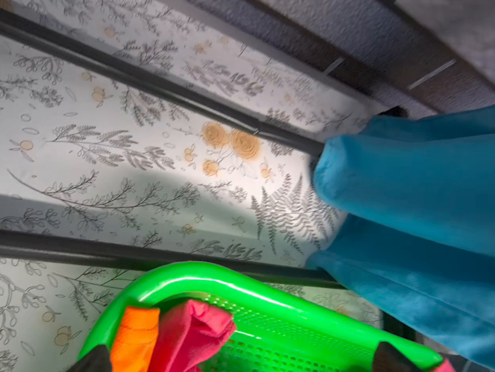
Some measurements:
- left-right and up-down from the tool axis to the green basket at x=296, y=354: Right by 7 centimeters, down by 19 centimeters.
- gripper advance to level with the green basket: 14 centimeters.
